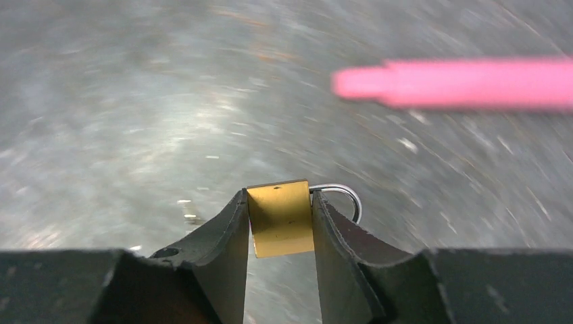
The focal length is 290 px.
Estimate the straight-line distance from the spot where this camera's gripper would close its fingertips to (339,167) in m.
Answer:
0.093

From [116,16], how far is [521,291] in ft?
0.928

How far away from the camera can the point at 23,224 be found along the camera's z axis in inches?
9.19

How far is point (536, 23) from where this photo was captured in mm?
226

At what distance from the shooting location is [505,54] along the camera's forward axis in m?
0.226

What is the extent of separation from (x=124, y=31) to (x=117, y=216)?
0.482 feet

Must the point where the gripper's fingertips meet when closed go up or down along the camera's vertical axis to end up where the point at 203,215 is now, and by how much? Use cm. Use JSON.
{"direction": "down", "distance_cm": 2.5}

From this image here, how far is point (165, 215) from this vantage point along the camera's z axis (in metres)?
0.233

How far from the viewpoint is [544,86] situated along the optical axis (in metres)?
0.195

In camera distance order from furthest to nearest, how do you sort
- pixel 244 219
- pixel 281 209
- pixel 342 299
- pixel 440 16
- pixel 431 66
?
1. pixel 440 16
2. pixel 431 66
3. pixel 281 209
4. pixel 244 219
5. pixel 342 299

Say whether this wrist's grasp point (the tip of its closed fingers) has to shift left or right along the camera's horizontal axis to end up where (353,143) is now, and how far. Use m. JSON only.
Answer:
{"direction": "right", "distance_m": 0.055}

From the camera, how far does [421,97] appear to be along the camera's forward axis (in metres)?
0.202

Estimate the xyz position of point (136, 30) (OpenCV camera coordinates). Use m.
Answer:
(-0.116, -0.105, 0.227)

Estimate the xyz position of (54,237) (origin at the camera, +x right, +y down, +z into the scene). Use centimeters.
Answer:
(-18.7, 6.1, 23.4)

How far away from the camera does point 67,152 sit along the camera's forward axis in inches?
9.10

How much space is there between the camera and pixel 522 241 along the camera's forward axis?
23.2 centimetres

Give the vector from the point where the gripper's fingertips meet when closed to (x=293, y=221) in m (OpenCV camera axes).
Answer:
(0.005, 0.011, -0.007)

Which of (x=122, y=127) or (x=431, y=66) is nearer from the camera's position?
(x=431, y=66)

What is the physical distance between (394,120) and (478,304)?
21.5 cm

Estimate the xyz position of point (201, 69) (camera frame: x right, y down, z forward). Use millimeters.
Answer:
(-65, -74, 228)

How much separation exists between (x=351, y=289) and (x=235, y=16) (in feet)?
0.734

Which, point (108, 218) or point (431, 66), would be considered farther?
point (108, 218)

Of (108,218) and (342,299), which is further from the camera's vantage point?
(108,218)

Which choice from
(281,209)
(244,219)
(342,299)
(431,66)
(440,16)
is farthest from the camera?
(440,16)

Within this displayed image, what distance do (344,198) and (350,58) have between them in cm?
11.0

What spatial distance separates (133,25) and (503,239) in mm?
340

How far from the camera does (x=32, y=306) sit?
0.030 metres
